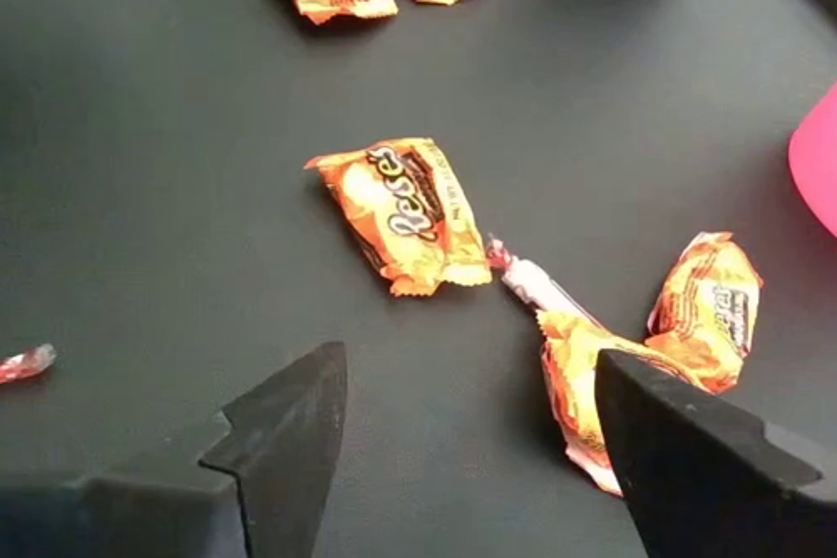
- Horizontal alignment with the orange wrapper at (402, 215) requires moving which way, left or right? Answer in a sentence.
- With respect to the fingers, the orange wrapper at (402, 215) is located on the left.
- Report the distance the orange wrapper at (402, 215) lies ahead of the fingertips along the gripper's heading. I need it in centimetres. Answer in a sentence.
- Along the tool axis, the orange wrapper at (402, 215) sits beyond the tool tip by 10.0 centimetres.
